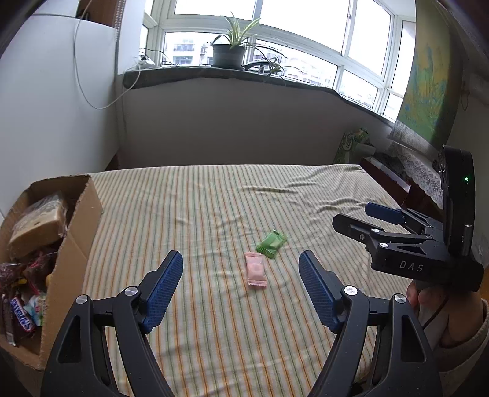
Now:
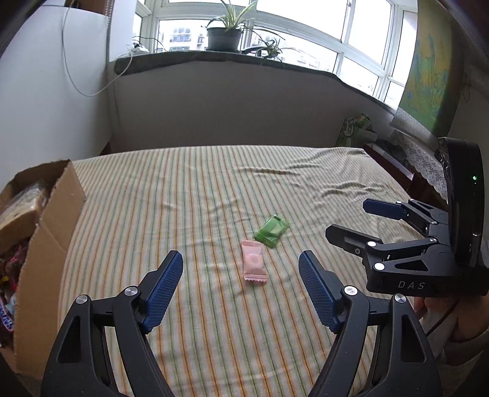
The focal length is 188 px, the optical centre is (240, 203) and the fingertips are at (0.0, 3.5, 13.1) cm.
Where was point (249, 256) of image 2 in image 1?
[251, 265]
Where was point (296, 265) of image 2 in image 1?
[291, 273]
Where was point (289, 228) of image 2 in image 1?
[287, 242]
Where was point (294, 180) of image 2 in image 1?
[292, 198]
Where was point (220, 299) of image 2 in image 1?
[228, 300]
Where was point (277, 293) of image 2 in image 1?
[275, 296]
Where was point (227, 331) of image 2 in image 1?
[233, 327]
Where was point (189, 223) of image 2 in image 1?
[200, 236]
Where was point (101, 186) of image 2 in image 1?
[117, 200]
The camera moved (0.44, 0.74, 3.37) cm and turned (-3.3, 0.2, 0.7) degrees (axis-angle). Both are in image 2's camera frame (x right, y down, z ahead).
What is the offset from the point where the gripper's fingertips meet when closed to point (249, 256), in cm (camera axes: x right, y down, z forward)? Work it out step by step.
In image 1: (251, 265)
Lens distortion: small
Without the rotation = (251, 265) rotated by (3.3, -0.2, -0.7) degrees = (251, 253)
Shift in y = 253 - 256 = -3 px, too small to triangulate
Estimated depth ~ 17.6 cm
Right of the camera = (x - centre x) * depth / focal length = (249 - 240) * 17.6 / 188 = 0.8 cm
Down from the camera = (y - centre y) * depth / focal length = (256 - 203) * 17.6 / 188 = 5.0 cm
Offset = (right, down, depth) - fingertips = (0.8, 5.0, 17.6) - (0.0, 3.5, 13.1) = (0.8, 1.5, 4.5) cm
Between the fingers? no
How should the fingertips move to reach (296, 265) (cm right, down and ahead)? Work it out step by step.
In image 1: (291, 273)
Lens distortion: small
Without the rotation = (291, 273) rotated by (3.3, -0.2, -0.7) degrees = (290, 260)
Shift in x = 290 - 296 = -6 px, too small to triangulate
Estimated depth ~ 17.6 cm
Right of the camera ~ 5.6 cm
Down from the camera ~ 6.3 cm
Offset = (right, down, depth) - fingertips = (5.6, 6.3, 17.6) - (0.0, 3.5, 13.1) = (5.6, 2.8, 4.5) cm
Between the fingers? no
